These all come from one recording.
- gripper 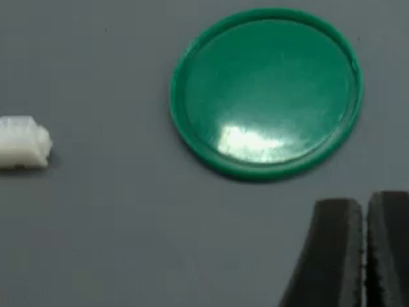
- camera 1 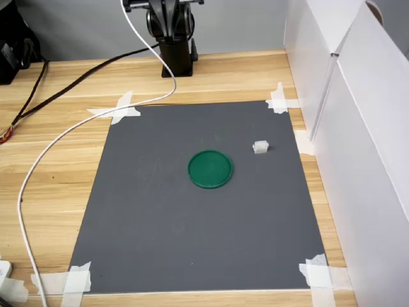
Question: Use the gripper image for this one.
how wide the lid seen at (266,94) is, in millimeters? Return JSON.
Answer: {"result_mm": 85}

